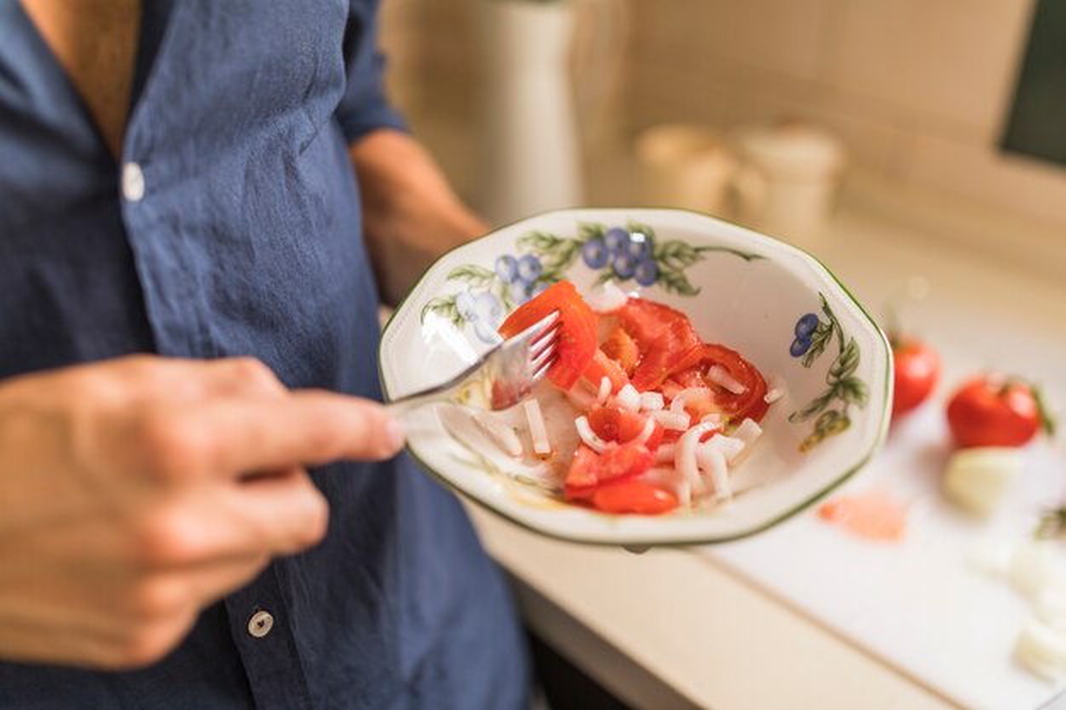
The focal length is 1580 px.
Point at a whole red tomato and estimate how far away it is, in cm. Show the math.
Position in the image: (997, 412)
Edge pixels: (947, 411), (1049, 417)
Size in pixels = √((1049 - 947)² + (417 - 411)²) = 102 px
True size ≈ 5.5 cm
Depth = focal length × true size / size in pixels = 1580 × 5.5 / 102 = 85.2 cm
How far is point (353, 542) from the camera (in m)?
0.690
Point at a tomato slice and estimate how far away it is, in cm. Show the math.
Position in the image: (569, 329)
Edge pixels: (540, 293), (583, 372)
Size in pixels = √((583 - 540)² + (372 - 293)²) = 90 px
True size ≈ 3.7 cm
Depth = focal length × true size / size in pixels = 1580 × 3.7 / 90 = 65.0 cm
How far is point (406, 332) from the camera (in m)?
0.630
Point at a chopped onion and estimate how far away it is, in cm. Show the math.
Position in the image: (690, 453)
Edge pixels: (688, 482), (697, 424)
Size in pixels = √((697 - 688)² + (482 - 424)²) = 59 px
True size ≈ 2.3 cm
Depth = focal length × true size / size in pixels = 1580 × 2.3 / 59 = 61.6 cm
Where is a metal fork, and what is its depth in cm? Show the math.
Position in the image: (496, 372)
Edge pixels: (395, 412), (557, 341)
Size in pixels = √((557 - 395)² + (412 - 341)²) = 177 px
True size ≈ 7.1 cm
Depth = focal length × true size / size in pixels = 1580 × 7.1 / 177 = 63.4 cm
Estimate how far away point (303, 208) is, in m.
0.626
